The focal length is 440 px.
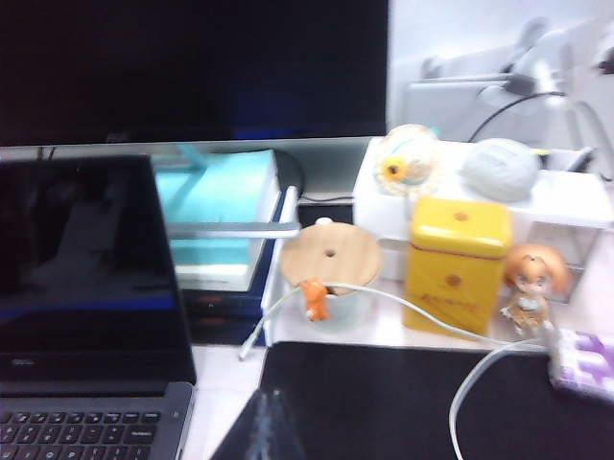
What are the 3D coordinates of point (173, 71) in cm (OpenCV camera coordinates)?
(-12.2, -13.8, 38.5)

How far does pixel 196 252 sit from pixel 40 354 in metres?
0.165

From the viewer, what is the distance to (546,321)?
41.9 cm

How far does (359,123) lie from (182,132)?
6.64 inches

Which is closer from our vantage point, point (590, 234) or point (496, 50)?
point (590, 234)

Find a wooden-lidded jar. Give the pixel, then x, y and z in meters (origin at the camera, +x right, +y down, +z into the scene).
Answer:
(331, 255), at (0.019, 0.028, 0.446)

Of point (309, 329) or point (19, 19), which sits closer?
point (19, 19)

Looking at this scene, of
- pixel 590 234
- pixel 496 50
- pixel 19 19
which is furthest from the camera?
pixel 496 50

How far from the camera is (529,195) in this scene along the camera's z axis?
0.426 m

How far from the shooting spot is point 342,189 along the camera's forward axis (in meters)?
0.642

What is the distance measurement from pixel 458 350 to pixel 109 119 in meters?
0.406

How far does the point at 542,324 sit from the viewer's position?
16.61 inches

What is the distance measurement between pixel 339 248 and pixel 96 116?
0.874ft

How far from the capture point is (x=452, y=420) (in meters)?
0.380

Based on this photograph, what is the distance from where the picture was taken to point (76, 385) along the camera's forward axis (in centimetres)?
41.4

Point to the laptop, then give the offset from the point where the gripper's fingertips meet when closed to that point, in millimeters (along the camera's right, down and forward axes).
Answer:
(90,422), offset (-185, 133, 288)

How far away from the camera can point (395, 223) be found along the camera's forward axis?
0.457 meters

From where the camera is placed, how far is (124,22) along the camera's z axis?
0.362 m

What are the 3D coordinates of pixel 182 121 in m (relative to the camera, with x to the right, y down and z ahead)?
(-0.123, -0.102, 0.414)

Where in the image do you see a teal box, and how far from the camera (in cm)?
(217,206), 48.1 cm

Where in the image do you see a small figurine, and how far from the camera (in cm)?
(533, 277), 39.9 cm
